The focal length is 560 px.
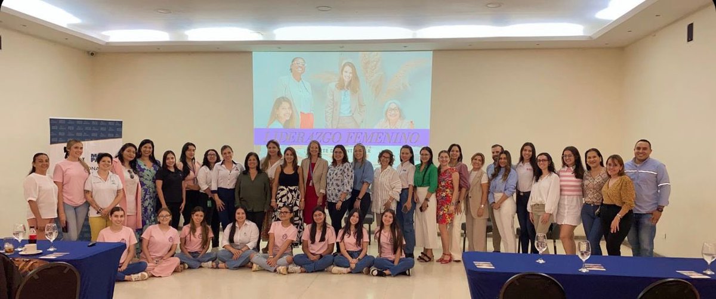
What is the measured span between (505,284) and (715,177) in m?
3.92

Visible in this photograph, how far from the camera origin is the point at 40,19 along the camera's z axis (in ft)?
22.2

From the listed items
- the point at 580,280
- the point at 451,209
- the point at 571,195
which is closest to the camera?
the point at 580,280

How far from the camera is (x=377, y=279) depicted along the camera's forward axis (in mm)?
5539

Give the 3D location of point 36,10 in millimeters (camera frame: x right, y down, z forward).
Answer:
(-3932, -1702, 6812)

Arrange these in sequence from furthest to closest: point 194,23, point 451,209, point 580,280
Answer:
point 194,23, point 451,209, point 580,280

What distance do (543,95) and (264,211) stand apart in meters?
4.57

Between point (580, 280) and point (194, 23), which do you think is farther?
point (194, 23)

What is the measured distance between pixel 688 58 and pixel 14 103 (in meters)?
8.18

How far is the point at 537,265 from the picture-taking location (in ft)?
10.9

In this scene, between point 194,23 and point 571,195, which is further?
point 194,23

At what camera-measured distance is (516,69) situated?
8.38 m

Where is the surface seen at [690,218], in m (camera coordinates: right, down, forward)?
(3.58, 0.75, 6.00)

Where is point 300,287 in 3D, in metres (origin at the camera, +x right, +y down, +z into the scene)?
(-0.54, 1.30, 5.23)

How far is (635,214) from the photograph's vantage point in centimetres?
518

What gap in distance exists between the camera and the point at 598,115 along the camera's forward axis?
8.24 meters

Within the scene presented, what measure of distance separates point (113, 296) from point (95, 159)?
9.02 feet

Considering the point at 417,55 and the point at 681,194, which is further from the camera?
the point at 417,55

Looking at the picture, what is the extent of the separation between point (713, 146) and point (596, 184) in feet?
4.63

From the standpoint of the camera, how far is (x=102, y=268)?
3873mm

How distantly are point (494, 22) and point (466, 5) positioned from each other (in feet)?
3.86

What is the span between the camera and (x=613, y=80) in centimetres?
816

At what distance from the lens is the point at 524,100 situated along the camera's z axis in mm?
8391
